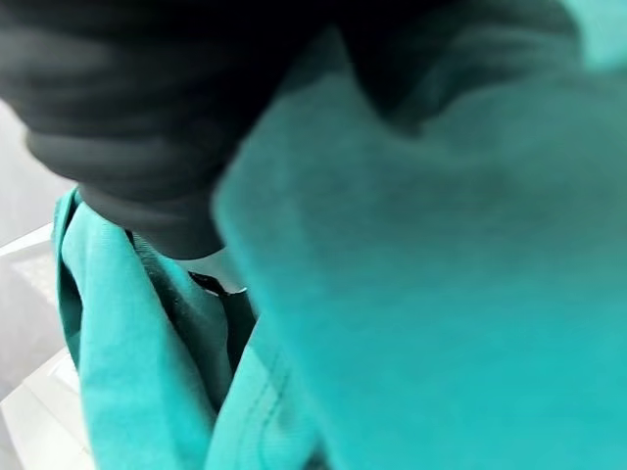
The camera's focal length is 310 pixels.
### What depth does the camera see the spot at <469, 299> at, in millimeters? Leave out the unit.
55

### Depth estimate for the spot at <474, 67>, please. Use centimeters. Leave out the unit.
6.8

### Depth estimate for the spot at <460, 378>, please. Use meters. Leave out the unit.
0.051

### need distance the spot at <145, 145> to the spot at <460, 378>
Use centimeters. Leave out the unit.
6.5

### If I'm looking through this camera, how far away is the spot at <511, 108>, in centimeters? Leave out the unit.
6.5

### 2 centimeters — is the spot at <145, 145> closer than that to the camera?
No.

